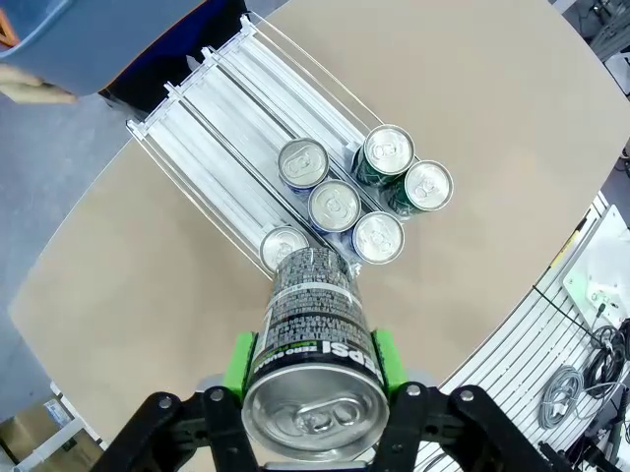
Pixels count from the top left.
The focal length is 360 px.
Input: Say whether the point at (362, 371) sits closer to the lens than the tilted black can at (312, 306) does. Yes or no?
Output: yes
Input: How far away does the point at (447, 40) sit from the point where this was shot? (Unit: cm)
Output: 48.2
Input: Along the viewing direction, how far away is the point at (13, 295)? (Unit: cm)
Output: 133.8
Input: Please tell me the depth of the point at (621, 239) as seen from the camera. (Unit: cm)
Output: 60.6
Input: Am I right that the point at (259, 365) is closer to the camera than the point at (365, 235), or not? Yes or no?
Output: yes
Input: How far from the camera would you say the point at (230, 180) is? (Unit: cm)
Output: 47.9
